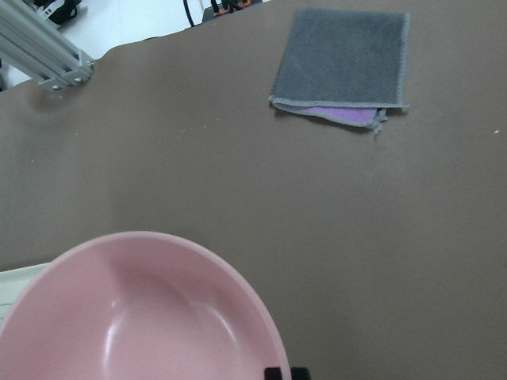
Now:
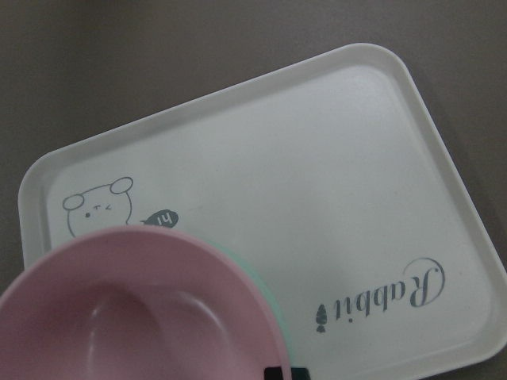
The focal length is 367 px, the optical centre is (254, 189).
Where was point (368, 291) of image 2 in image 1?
out of view
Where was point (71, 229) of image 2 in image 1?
out of view
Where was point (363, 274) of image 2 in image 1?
out of view
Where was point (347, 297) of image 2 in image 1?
out of view
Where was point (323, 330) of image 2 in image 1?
out of view
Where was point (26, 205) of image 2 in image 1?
out of view
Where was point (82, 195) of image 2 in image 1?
out of view
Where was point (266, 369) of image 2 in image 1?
on the gripper
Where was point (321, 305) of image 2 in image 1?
out of view
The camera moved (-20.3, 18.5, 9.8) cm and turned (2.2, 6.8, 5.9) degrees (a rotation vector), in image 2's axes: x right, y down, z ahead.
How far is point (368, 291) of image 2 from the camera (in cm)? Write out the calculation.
In image 1: out of view, so can't triangulate
Estimated depth ≈ 23.7 cm
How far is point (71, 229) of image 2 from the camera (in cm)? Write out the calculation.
In image 1: out of view, so can't triangulate
Estimated depth ≈ 28.3 cm
